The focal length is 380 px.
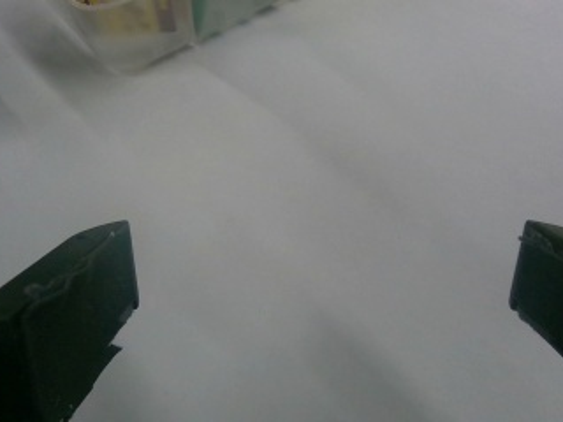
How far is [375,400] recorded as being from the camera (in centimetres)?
14.5

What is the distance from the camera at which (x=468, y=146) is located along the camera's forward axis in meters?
0.211

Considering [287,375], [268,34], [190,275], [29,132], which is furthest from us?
[268,34]

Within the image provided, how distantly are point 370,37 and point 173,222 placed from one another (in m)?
0.193

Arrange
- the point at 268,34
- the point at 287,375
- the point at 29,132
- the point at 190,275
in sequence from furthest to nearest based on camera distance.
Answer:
the point at 268,34 > the point at 29,132 > the point at 190,275 > the point at 287,375

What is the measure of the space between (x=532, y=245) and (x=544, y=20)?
0.287 metres

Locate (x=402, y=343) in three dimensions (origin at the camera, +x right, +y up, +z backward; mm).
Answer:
(50, -55, -156)

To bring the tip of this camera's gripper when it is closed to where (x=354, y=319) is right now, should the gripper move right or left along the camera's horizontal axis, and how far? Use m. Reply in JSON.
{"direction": "right", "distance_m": 0.020}

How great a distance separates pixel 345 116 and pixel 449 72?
82mm

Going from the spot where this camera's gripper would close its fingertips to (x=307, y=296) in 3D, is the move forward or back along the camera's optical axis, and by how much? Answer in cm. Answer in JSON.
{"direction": "forward", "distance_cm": 5.9}

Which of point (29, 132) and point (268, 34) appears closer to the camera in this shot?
point (29, 132)

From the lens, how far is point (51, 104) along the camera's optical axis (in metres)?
0.245

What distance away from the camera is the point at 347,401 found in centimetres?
14.6

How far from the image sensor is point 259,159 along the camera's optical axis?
0.705 feet

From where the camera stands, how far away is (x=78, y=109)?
0.794 feet

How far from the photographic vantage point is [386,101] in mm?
235

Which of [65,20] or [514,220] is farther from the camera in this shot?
[65,20]

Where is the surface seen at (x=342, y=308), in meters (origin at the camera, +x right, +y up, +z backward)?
(0.027, -0.043, -0.166)

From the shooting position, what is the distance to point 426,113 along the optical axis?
0.228 meters

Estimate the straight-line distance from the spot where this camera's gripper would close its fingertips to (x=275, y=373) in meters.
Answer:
0.074

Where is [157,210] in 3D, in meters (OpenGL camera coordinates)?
(-0.064, 0.000, -0.199)

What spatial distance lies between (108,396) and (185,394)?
0.031m

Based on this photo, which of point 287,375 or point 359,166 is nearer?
point 287,375

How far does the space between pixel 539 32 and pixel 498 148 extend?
0.131 metres

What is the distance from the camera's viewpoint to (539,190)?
0.192m

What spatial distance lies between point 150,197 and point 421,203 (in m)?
0.141

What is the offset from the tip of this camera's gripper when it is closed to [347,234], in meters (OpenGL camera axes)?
(0.021, -0.005, -0.074)
